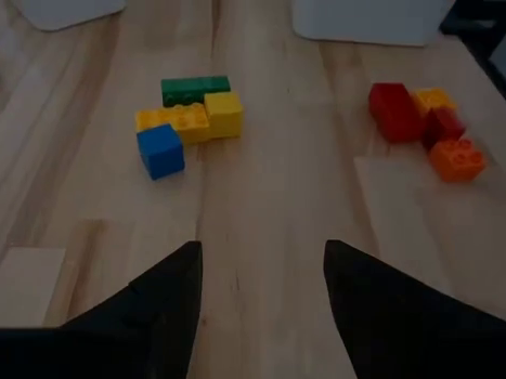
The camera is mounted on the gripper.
In photo terms, if a rope tied to the red block at (401, 123) is pulled leftwards, does the red block at (401, 123) move toward the centre or away from the centre?
toward the centre
If this photo is mirrored horizontally, which side of the blue cube at (160, 146) will the orange block at (456, 160) be on, left or right?
left
Which way should the blue cube at (160, 146) be pushed to move it toward the middle of the photo, left or right?
right
Should someone who says the green two-by-four brick at (184, 91) appears right of the gripper in the wrist camera view be corrected?
yes
If a robot correctly reported which side of the orange block at (456, 160) the green two-by-four brick at (184, 91) is on, what did it report, right or left?
left
